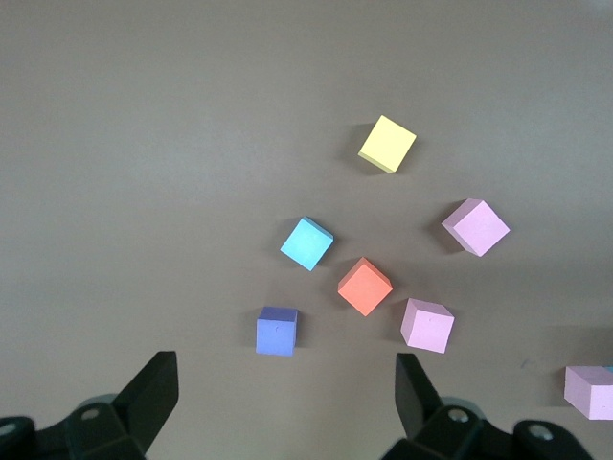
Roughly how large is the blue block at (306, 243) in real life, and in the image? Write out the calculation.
Real span: about 6.6 cm
Edges: (295, 261), (319, 226)
Span in pixels = sqrt((319 - 295)^2 + (261 - 226)^2) = 42 px
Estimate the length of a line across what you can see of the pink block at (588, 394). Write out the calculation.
Real span: about 8.3 cm
Edges: (588, 366), (588, 418)
Span in pixels = 418 - 366 = 52 px
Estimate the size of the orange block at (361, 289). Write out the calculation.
Real span: about 6.8 cm
Edges: (349, 303), (378, 271)
Span in pixels = sqrt((378 - 349)^2 + (303 - 271)^2) = 43 px
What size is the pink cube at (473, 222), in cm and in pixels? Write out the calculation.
Real span: about 7.5 cm
Edges: (459, 208), (493, 244)
Span in pixels = sqrt((493 - 459)^2 + (244 - 208)^2) = 50 px
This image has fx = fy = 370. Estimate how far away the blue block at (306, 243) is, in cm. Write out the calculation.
Distance = focal length * real span / span in pixels = 370 * 6.6 / 42 = 58.1 cm
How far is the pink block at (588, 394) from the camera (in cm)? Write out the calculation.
Distance = focal length * real span / span in pixels = 370 * 8.3 / 52 = 59.1 cm
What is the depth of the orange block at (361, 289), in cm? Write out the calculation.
Distance = focal length * real span / span in pixels = 370 * 6.8 / 43 = 58.5 cm
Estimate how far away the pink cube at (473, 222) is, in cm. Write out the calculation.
Distance = focal length * real span / span in pixels = 370 * 7.5 / 50 = 55.5 cm
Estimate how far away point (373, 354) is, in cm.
65.7
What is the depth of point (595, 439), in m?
0.656
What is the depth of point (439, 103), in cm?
59.3
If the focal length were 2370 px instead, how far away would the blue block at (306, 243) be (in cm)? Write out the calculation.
Distance = focal length * real span / span in pixels = 2370 * 6.6 / 42 = 372.4 cm
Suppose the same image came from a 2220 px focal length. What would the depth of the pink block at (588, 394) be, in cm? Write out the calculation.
Distance = focal length * real span / span in pixels = 2220 * 8.3 / 52 = 354.3 cm
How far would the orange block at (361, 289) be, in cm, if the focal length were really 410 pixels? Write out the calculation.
Distance = focal length * real span / span in pixels = 410 * 6.8 / 43 = 64.8 cm
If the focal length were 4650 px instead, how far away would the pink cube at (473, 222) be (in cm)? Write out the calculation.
Distance = focal length * real span / span in pixels = 4650 * 7.5 / 50 = 697.5 cm
